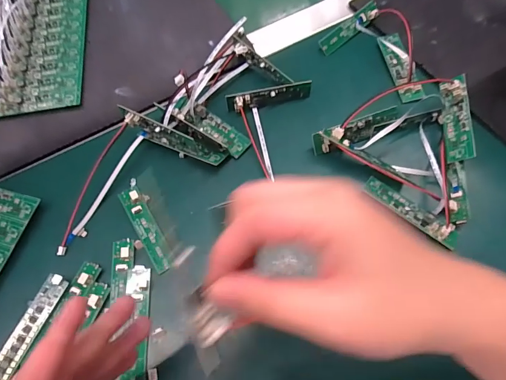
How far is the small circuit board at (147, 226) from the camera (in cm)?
31.5
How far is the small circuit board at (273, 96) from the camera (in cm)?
35.9
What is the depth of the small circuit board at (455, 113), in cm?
32.2
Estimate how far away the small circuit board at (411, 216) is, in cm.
30.6
